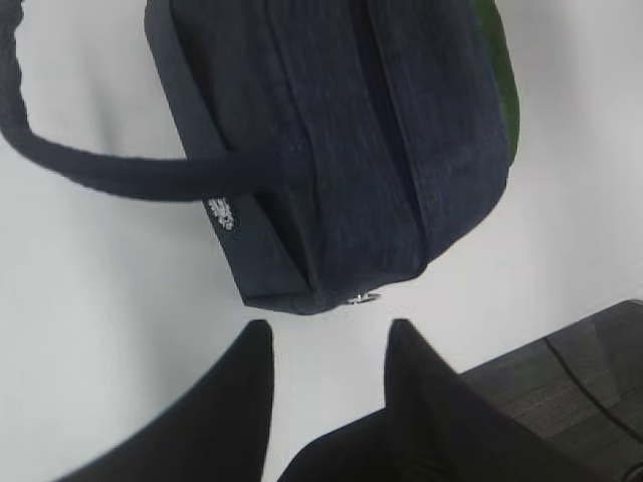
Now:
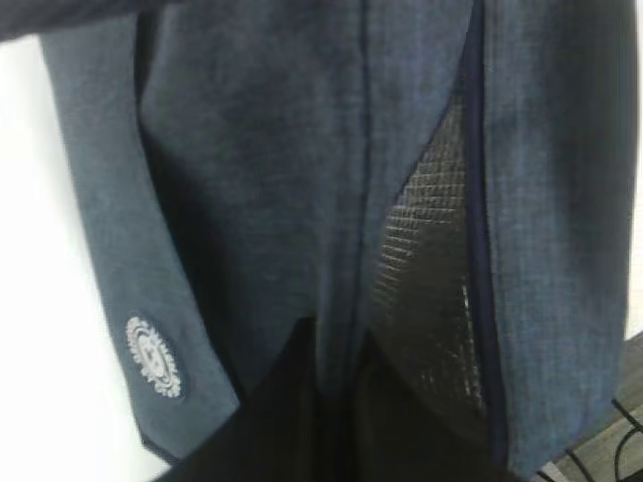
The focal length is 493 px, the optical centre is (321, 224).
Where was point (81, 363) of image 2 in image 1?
[115, 256]
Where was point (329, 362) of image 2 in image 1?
on the gripper
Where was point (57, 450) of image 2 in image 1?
[82, 330]
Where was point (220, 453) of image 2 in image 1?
on the gripper
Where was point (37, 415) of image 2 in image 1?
[70, 295]
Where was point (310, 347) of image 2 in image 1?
on the gripper
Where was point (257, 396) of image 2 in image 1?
on the gripper
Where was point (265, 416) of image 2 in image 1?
on the gripper
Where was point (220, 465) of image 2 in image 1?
on the gripper
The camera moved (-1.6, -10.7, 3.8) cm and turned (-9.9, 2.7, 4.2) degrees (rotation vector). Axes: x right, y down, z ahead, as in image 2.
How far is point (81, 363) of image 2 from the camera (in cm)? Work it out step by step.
In image 1: (115, 256)
Lens distortion: small
With the camera's turn undone = (115, 256) rotated by (9.9, -2.7, -4.2) degrees = (87, 187)
Disparity in y = 187 - 363 = -176 px
Pixels from centre = 187 - 224 = -37 px
Depth = (focal length * move down - pixels from centre * move ahead) / disparity = (493 * (-10.7) - (-37) * 3.8) / (-176) = (-5275.1 - (-140.6)) / (-176) = -5134.5 / (-176) = 29.2 cm
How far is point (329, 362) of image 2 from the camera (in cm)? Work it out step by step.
In image 1: it moves with the camera, so can't triangulate
Estimated depth: about 9.5 cm
